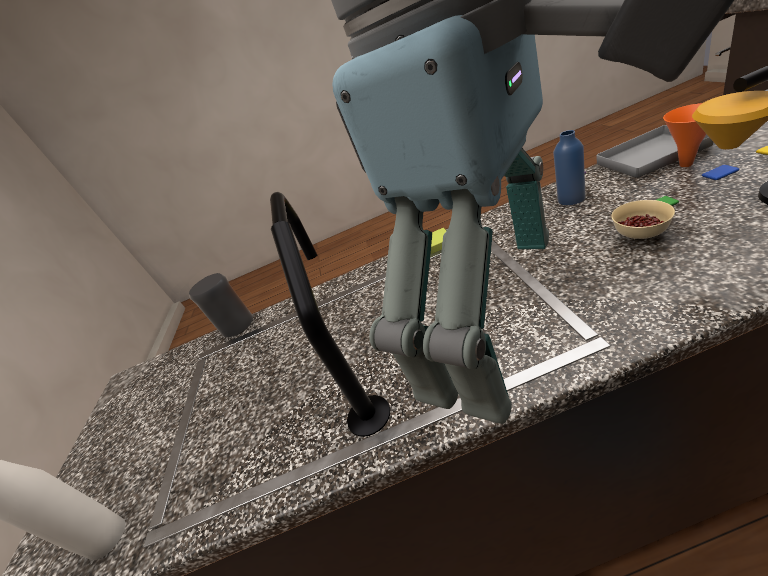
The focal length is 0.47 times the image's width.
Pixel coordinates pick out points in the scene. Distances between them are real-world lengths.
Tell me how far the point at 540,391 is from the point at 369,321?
0.422 metres

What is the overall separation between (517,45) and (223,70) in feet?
11.012

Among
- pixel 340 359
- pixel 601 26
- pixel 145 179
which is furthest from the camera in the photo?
pixel 145 179

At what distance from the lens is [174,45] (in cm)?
269.6

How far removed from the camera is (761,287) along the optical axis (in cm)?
61.8

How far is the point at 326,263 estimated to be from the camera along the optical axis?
3.298m

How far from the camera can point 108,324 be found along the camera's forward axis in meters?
2.671

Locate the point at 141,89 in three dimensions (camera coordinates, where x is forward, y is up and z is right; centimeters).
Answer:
(278.5, 147.5, -180.2)

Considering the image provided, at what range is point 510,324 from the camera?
0.743m

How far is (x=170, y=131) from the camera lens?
2962 mm

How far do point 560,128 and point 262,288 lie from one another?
10.573 feet

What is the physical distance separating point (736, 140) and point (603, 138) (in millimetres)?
3226

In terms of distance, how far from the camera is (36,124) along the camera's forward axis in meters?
2.757

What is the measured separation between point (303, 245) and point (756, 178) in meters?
1.007

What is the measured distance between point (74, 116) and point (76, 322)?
157.1 centimetres

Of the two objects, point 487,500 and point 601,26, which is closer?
point 601,26

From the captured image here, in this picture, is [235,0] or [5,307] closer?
[5,307]

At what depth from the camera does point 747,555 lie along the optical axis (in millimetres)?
1051

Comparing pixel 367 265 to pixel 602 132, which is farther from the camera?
pixel 602 132

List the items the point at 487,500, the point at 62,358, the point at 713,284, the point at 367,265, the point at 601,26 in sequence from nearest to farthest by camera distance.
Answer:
the point at 601,26 → the point at 713,284 → the point at 487,500 → the point at 367,265 → the point at 62,358

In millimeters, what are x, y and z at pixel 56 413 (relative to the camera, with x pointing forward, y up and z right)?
(2042, -684, -1784)

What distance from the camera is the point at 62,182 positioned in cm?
282.3

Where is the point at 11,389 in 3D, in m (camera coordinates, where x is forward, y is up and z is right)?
(1.874, -0.507, -1.862)
